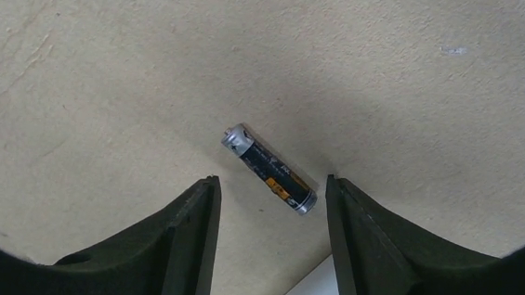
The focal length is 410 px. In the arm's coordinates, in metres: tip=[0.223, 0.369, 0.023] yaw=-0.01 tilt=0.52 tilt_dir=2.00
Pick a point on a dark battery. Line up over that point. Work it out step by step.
Dark battery: pixel (245, 144)
Where the gripper would land: (277, 171)
Error right in the image ≈ -0.013 m
Error up in the image ≈ 0.010 m
Image right, in the arm's axes = (cos(yaw), sin(yaw)) = (cos(-0.01), sin(-0.01)) = (1.000, -0.010)
Image up, in the arm's axes = (-sin(yaw), cos(yaw)) = (0.010, 1.000)
Move = error right × image right + error up × image up = -0.013 × (1.000, -0.010) + 0.010 × (0.010, 1.000) = (-0.013, 0.010) m
Goal = tip + move = (0.223, 0.369) + (-0.013, 0.010) = (0.210, 0.379) m
Distance to move = √((-0.013)² + 0.010²) = 0.016 m
Lined up to begin with (within 0.02 m)? 0.016 < 0.02, so yes
